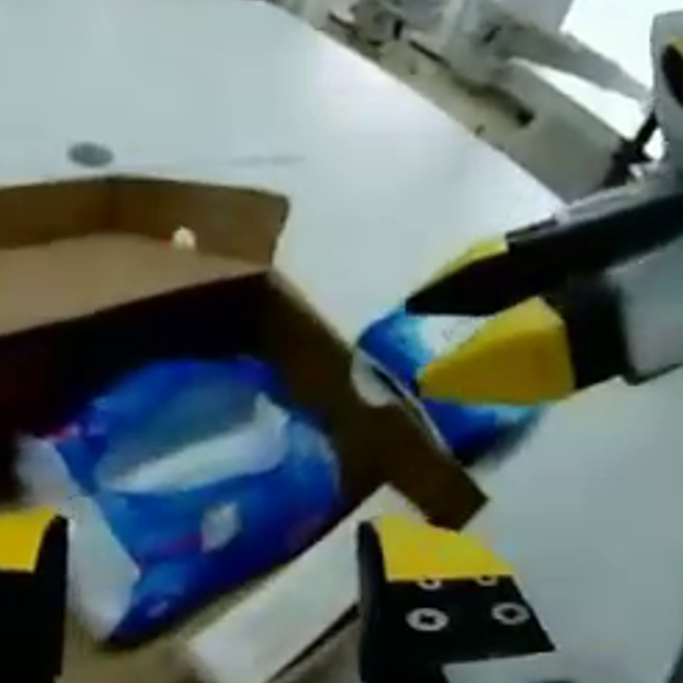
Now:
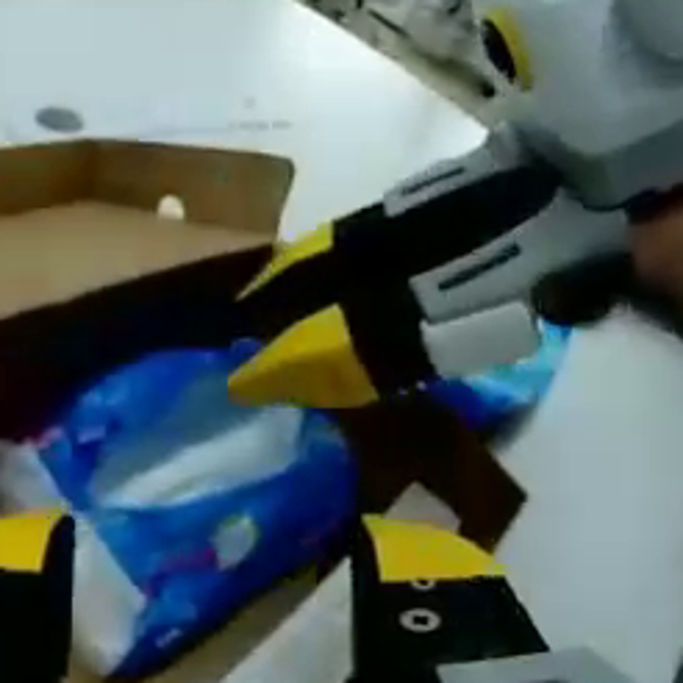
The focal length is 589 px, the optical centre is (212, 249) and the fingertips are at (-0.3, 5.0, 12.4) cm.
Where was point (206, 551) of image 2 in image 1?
[195, 534]
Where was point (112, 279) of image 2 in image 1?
[127, 298]
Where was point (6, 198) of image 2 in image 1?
[38, 226]
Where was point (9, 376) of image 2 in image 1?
[32, 376]
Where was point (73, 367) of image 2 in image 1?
[90, 372]
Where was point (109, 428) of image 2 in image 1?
[116, 425]
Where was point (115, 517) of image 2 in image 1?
[117, 500]
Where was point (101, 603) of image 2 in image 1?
[100, 574]
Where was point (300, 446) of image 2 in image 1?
[285, 447]
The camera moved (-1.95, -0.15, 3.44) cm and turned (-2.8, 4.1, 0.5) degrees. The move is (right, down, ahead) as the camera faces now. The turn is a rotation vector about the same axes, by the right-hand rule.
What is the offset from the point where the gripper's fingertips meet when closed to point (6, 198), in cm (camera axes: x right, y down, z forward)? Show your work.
Match in image 1: (38, 226)
Lens distortion: too large to triangulate
Depth ≈ 32.4 cm
Right of the camera ≈ -11.8 cm
Down from the camera ≈ -3.0 cm
From the fingertips = (right, down, depth) - fingertips = (-11.8, -3.0, 32.4) - (-0.3, 5.0, 12.4) = (-11.5, -8.0, 20.0) cm
Between the fingers? no
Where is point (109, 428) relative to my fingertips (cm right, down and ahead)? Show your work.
Match in image 1: (116, 425)
Lens distortion: small
With the camera's turn undone = (116, 425) rotated by (2.8, -4.1, -0.5) degrees = (75, 397)
Disparity in x = 75 - 109 = -34 px
Pixels from centre = 75 - 212 = -137 px
Depth = (focal length * move right - pixels from centre * move ahead) / disparity = (589 * (-1.95) - (-137) * 3.44) / (-34) = (-1148.55 - (-471.28)) / (-34) = -677.27 / (-34) = 19.9 cm
Right of the camera ≈ -3.6 cm
Down from the camera ≈ 6.4 cm
From the fingertips = (right, down, depth) - fingertips = (-3.6, 6.4, 19.9) - (-0.3, 5.0, 12.4) = (-3.3, 1.4, 7.5) cm
Between the fingers? no
